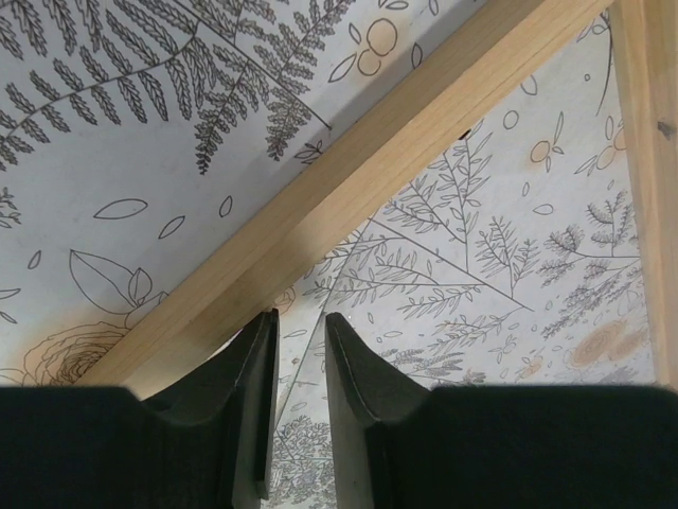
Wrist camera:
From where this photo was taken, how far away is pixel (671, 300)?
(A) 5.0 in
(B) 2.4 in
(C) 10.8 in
C
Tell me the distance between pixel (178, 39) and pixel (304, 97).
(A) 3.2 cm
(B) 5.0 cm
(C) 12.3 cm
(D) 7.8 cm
A
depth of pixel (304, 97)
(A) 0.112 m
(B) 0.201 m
A
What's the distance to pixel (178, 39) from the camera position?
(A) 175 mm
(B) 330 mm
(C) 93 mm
C
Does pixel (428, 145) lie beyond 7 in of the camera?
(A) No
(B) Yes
A
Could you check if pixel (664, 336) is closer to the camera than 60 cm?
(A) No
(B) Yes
B
